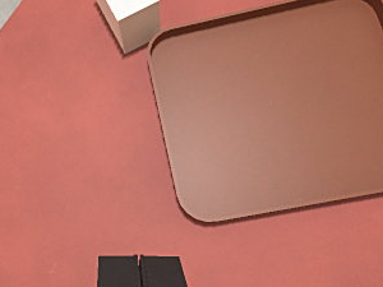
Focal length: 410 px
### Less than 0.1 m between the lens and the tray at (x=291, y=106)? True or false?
False

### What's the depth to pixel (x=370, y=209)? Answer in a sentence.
Pixel (x=370, y=209) is at a depth of 0.26 m.

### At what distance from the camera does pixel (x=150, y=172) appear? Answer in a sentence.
The camera is separated from pixel (x=150, y=172) by 0.26 m.

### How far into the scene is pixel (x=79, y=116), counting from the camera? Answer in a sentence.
Along the camera's viewing axis, pixel (x=79, y=116) is 0.27 m out.

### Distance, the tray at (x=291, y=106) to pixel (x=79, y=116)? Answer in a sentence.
As the crow flies, the tray at (x=291, y=106) to pixel (x=79, y=116) is 0.14 m.

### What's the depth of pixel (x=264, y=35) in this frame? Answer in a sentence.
The distance from the camera to pixel (x=264, y=35) comes out to 0.29 m.

